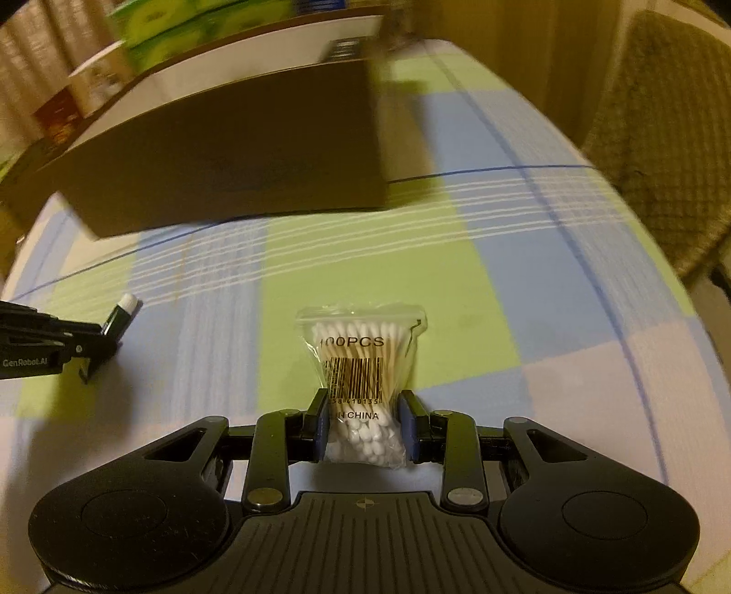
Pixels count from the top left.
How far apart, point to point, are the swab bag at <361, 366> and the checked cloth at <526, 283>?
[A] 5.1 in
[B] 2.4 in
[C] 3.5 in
A

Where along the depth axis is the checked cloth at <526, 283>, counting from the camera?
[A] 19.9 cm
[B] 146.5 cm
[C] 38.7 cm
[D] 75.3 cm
A

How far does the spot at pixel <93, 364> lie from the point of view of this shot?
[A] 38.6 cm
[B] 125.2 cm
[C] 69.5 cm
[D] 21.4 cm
D

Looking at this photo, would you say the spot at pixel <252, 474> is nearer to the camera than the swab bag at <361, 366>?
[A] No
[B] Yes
B

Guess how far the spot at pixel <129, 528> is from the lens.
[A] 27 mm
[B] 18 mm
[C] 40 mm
C

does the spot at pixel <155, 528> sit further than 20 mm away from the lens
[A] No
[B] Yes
B

